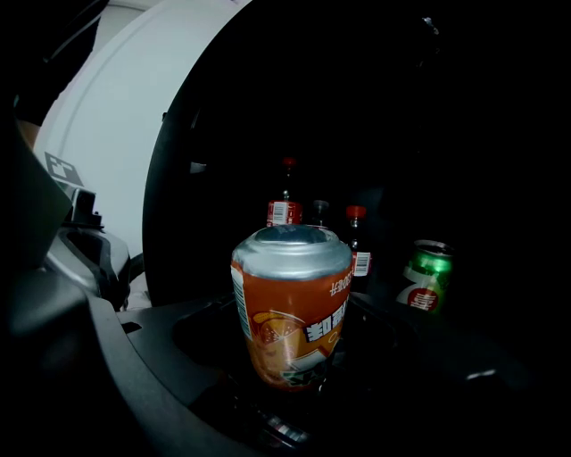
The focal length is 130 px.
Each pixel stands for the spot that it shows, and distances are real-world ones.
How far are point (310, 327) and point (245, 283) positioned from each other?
3.6cm

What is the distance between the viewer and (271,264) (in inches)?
2.13

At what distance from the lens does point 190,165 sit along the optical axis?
14.4cm

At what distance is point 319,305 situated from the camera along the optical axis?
5.3 centimetres

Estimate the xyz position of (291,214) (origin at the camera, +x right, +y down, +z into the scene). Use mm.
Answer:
(5, -18, 209)

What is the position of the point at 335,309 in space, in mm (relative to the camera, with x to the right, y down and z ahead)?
(23, 41, 58)

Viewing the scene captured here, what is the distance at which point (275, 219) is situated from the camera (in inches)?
8.28

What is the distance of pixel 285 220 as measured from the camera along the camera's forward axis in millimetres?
208

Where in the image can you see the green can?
(425,275)

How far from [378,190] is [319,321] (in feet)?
0.795

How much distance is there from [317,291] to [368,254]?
0.487 ft

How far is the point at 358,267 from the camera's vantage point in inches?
6.37

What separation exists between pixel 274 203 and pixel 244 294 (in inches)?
6.59

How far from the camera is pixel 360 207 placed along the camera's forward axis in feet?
0.566

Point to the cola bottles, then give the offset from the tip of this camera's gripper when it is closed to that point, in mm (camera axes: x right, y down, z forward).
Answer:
(284,210), offset (1, -78, 101)

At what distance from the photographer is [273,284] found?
51mm

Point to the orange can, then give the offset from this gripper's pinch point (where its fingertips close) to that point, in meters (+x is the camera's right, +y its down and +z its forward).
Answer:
(292, 303), offset (0.009, -0.021, -0.056)
